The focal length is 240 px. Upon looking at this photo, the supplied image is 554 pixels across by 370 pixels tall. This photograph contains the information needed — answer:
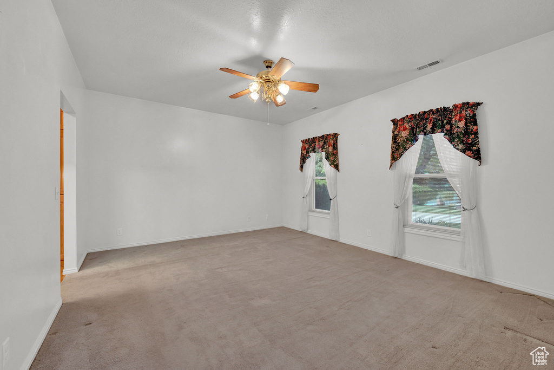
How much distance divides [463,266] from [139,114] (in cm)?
585

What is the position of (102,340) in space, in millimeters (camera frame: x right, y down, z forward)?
(-1361, 1212, 1844)

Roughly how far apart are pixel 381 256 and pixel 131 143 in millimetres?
4951

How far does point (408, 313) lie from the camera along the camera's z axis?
7.29 feet

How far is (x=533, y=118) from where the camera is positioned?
2.65 metres

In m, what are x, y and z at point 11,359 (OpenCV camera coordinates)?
(-1.51, 0.99, 1.34)

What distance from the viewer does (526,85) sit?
2697mm

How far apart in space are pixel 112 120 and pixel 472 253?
599cm

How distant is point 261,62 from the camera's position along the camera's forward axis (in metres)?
3.16

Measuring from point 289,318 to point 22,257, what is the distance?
6.61ft

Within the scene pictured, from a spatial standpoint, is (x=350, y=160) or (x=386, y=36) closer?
(x=386, y=36)

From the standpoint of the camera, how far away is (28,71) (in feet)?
5.38

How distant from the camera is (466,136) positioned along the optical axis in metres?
3.06

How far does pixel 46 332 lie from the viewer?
1901mm

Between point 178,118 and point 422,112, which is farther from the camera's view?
point 178,118

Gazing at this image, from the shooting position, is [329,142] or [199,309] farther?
[329,142]

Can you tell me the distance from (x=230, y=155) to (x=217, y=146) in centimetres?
37

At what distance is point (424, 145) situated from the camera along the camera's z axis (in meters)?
3.63

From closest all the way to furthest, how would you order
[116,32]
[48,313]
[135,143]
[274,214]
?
[48,313] < [116,32] < [135,143] < [274,214]

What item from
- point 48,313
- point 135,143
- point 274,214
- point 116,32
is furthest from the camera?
point 274,214

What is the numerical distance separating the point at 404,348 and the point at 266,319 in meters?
1.11

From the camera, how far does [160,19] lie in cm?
236

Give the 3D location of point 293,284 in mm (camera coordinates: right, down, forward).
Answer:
(202, 1211, 2891)
